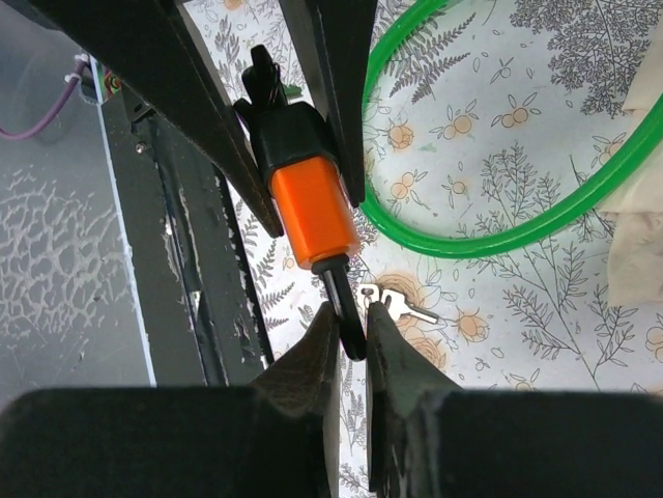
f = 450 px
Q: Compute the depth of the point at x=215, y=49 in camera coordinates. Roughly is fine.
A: approx. 42 centimetres
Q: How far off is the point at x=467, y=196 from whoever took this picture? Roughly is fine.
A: approx. 29 centimetres
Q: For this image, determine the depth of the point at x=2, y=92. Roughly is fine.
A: approx. 60 centimetres
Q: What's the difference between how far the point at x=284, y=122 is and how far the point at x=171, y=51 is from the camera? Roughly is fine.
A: approx. 3 centimetres
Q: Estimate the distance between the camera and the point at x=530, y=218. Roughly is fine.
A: approx. 27 centimetres
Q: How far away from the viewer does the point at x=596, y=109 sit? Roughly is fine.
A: approx. 26 centimetres
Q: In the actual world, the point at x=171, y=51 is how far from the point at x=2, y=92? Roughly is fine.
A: approx. 65 centimetres
